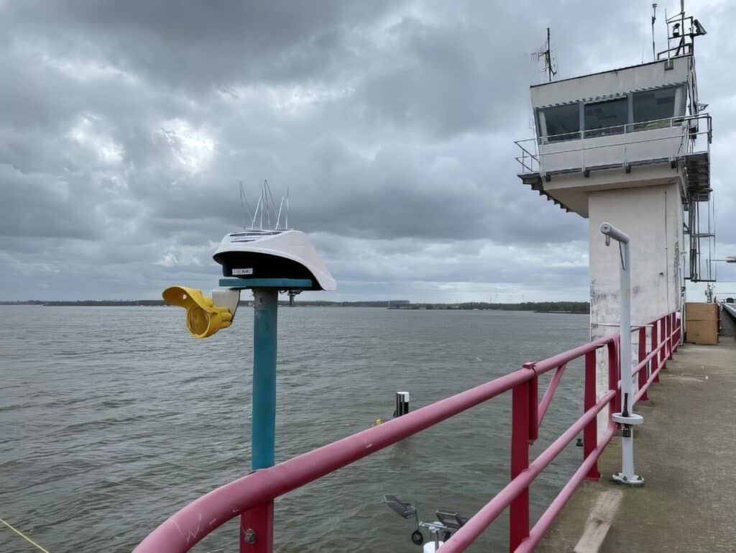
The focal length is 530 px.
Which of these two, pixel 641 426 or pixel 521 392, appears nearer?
pixel 521 392

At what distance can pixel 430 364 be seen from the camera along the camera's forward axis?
37625mm

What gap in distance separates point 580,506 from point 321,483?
929 centimetres

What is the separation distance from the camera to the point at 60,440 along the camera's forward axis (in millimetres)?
17219

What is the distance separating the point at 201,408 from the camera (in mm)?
21938

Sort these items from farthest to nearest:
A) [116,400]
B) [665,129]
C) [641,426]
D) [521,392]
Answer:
1. [116,400]
2. [665,129]
3. [641,426]
4. [521,392]

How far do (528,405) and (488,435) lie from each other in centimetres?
1425

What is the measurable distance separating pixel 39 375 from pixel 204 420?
1908 cm

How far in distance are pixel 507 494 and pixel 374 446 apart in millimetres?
1270

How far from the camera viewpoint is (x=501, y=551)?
8.70 m

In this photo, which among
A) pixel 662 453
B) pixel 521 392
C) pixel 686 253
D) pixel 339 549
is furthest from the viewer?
pixel 686 253

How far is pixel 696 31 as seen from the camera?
16375 millimetres

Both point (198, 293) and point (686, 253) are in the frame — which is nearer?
point (198, 293)

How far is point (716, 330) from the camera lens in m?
17.1

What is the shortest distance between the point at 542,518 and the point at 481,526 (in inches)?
56.7

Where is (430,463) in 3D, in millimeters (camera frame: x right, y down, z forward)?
(1618, 4864, 13766)

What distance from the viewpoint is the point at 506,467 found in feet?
43.5

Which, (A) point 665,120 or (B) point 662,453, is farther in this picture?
(A) point 665,120

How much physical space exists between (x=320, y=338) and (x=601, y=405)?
6873cm

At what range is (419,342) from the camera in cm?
6284

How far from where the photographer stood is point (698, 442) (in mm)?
5957

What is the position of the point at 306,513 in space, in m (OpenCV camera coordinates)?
(-1.25, 4.83, 10.80)

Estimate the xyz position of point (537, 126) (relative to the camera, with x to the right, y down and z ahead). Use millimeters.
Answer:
(5258, -4624, 16359)
